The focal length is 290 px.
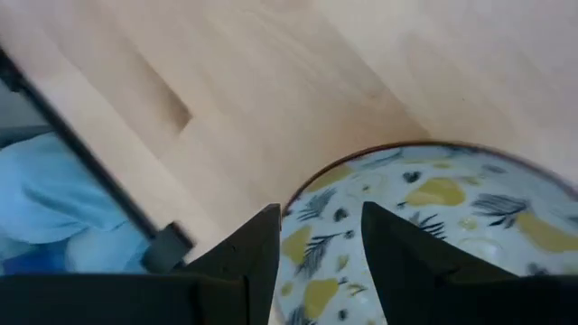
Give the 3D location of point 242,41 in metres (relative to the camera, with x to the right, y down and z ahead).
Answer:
(-0.026, -0.069, 0.162)

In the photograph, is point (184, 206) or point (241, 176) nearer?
point (241, 176)

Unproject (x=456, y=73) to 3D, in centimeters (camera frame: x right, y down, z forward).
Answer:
(7.5, -4.1, 13.1)

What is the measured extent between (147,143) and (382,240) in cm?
17.9

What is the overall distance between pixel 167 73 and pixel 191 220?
10.2 cm

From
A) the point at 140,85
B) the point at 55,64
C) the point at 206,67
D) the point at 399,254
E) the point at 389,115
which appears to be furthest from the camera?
the point at 55,64

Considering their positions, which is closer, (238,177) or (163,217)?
(238,177)

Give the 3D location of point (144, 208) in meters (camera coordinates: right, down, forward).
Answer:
(-0.112, 0.034, 0.224)

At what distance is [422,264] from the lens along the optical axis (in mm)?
64

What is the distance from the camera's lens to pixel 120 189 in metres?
0.227

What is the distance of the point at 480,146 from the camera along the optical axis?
135 millimetres

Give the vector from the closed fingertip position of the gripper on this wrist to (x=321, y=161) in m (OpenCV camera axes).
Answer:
(0.007, -0.021, 0.055)

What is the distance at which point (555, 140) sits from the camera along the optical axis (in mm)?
125

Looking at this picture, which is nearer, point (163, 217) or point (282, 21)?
point (282, 21)

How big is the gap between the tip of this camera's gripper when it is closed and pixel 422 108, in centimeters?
7.6

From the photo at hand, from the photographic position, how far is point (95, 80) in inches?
8.14

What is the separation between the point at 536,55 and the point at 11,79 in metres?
0.349

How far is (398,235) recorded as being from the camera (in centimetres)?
7.7

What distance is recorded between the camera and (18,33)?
0.219m

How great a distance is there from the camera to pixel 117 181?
0.740 ft

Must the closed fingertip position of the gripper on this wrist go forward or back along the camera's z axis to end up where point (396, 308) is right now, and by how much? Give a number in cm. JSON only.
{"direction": "back", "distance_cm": 3.1}

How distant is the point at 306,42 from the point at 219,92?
2.38 inches

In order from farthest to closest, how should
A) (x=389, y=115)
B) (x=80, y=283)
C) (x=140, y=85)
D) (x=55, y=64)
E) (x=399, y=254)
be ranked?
(x=55, y=64), (x=140, y=85), (x=389, y=115), (x=399, y=254), (x=80, y=283)

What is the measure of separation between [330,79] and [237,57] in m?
0.056

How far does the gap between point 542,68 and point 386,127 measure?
6.6cm

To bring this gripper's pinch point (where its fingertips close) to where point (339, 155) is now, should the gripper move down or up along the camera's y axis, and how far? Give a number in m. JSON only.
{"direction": "up", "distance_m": 0.023}

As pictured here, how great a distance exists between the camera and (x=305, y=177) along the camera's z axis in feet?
0.560
